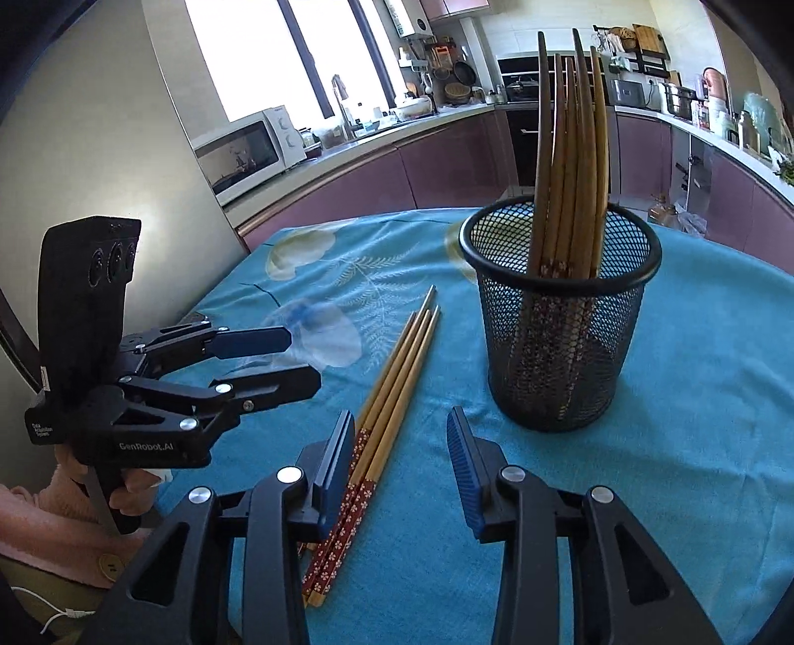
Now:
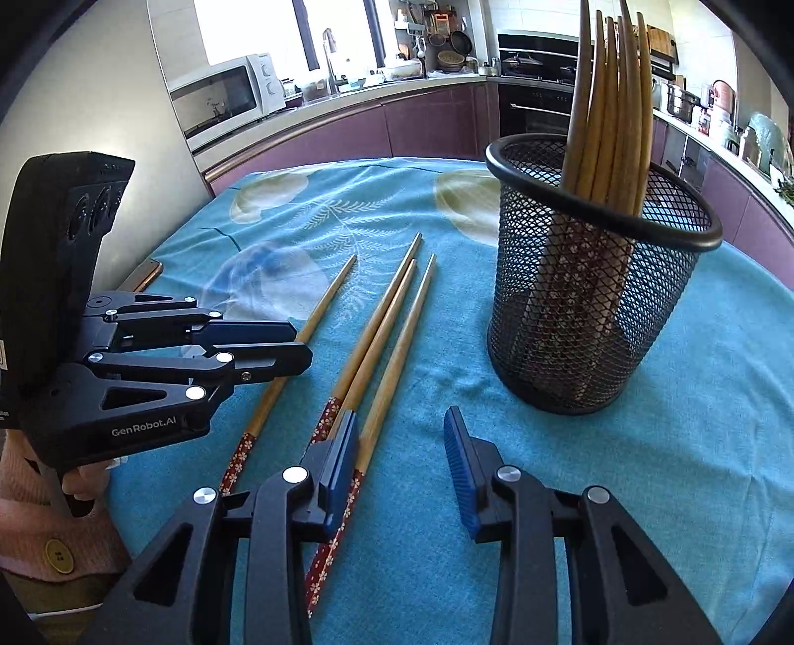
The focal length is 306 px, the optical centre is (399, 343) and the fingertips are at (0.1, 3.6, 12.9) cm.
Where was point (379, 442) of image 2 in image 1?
[391, 458]
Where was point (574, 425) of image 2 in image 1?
[560, 440]
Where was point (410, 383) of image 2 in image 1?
[424, 414]
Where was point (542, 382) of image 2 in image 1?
[529, 405]
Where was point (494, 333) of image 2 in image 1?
[490, 369]
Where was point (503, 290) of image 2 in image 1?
[493, 336]
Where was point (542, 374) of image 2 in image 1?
[528, 399]
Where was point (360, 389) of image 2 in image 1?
[375, 417]
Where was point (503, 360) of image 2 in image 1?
[498, 390]
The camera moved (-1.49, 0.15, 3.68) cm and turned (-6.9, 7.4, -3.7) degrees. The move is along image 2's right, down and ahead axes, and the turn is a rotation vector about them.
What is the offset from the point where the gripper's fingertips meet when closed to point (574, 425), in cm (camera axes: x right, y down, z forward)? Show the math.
Match in image 1: (560, 440)
Lens distortion: large, but it mostly cancels out here
Without the rotation = (560, 440) rotated by (6.9, -7.4, 3.7) degrees = (504, 405)
Shift in x = 504 - 574 = -70 px
Pixels from centre = 504 - 399 = 105 px
Depth = (focal length * move right - pixels from centre * move ahead) / shift = (306 * (-1.49) - 105 * 3.68) / (-70) = (-455.94 - 386.4) / (-70) = -842.34 / (-70) = 12.0 cm
Right of the camera ≈ 8.1 cm
Down from the camera ≈ 3.8 cm
From the fingertips = (right, down, depth) - fingertips = (8.1, 3.8, 12.0) - (0.1, 3.6, 12.9) = (8.0, 0.2, -0.9) cm
Between the fingers? no
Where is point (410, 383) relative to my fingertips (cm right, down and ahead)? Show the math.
Match in image 1: (424, 414)
Lens distortion: small
Without the rotation = (424, 414) rotated by (6.9, -7.4, 3.7) degrees = (381, 376)
Shift in x = 381 - 410 = -29 px
Pixels from centre = 381 - 399 = -18 px
Depth = (focal length * move right - pixels from centre * move ahead) / shift = (306 * (-1.49) - (-18) * 3.68) / (-29) = (-455.94 - (-66.24)) / (-29) = -389.7 / (-29) = 13.4 cm
Right of the camera = (x - centre x) * depth / focal length = (410 - 399) * 13.4 / 306 = 0.5 cm
Down from the camera = (y - centre y) * depth / focal length = (383 - 343) * 13.4 / 306 = 1.8 cm
From the fingertips = (right, down, depth) - fingertips = (0.5, 1.8, 13.4) - (0.1, 3.6, 12.9) = (0.4, -1.8, 0.5) cm
Between the fingers? maybe
